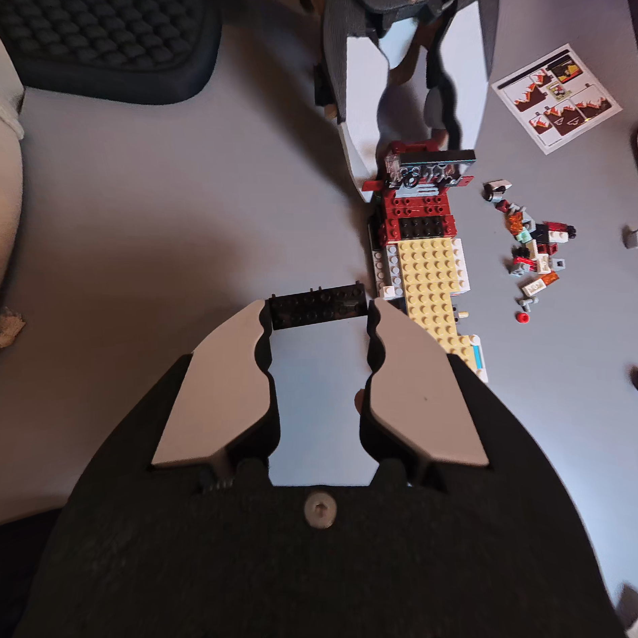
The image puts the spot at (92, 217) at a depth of 21 cm.
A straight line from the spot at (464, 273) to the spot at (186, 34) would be 29 cm long.
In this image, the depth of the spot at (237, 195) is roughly 22 cm.
